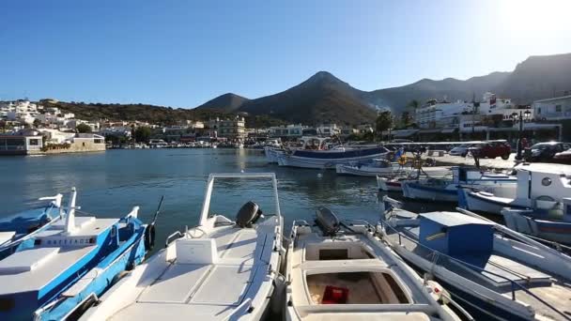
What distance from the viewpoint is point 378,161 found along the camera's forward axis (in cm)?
4425

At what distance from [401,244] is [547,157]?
37477 mm

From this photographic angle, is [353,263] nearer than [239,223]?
Yes

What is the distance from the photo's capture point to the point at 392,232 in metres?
13.1

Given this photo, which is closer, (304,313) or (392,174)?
(304,313)

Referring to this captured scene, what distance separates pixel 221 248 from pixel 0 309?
477 centimetres

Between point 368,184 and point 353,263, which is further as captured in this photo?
point 368,184

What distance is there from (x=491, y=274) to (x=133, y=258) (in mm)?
11038

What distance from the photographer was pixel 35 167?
61188mm

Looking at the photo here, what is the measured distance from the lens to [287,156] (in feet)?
197

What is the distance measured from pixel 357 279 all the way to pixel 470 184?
18.5 meters

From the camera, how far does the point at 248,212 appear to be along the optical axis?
37.8ft

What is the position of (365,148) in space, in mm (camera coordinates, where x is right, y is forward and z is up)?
(12333, 51281, 1803)

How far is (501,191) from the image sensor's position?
20859 millimetres

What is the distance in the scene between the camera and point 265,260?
8.05 m

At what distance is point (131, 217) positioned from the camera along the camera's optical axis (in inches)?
546

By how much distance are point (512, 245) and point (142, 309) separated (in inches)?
394

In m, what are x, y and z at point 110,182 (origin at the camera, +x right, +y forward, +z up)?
(-21.10, 40.22, -2.66)

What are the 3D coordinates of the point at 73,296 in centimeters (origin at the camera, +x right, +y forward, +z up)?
(-433, 682, -277)

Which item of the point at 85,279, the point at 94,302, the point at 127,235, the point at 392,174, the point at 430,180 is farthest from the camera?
the point at 392,174

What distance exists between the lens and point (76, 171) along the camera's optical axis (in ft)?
177

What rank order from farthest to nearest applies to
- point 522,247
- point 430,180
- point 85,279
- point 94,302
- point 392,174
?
point 392,174 → point 430,180 → point 522,247 → point 85,279 → point 94,302

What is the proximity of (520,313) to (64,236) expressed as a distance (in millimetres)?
11622
